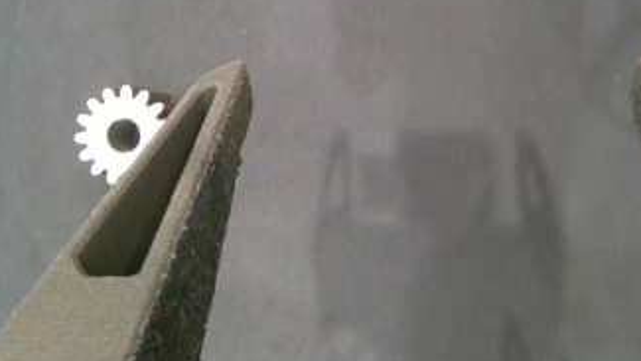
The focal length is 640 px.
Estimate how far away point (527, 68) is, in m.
0.29
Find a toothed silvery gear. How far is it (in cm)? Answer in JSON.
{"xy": [121, 121], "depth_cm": 27.3}
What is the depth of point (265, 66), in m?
0.29
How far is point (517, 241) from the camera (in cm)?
28.6
